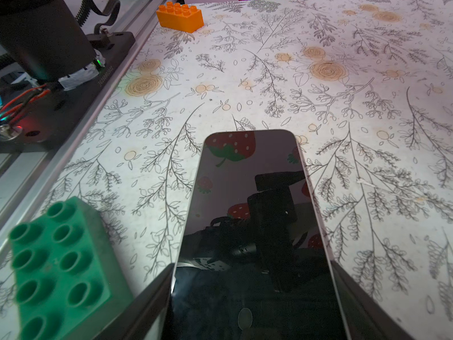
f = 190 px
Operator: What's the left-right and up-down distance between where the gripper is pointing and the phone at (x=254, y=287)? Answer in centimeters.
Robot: In the wrist camera view, aligning the jaws with the phone at (x=254, y=287) takes a move of 0.2 cm to the right and 0.3 cm down.
